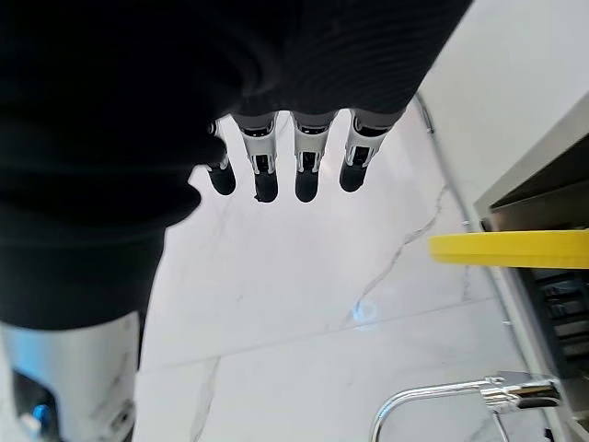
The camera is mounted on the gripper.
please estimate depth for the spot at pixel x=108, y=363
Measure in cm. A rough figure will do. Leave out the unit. 6
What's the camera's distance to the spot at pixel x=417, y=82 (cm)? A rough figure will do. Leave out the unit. 8
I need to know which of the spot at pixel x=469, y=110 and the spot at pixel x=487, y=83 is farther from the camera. spot at pixel x=469, y=110
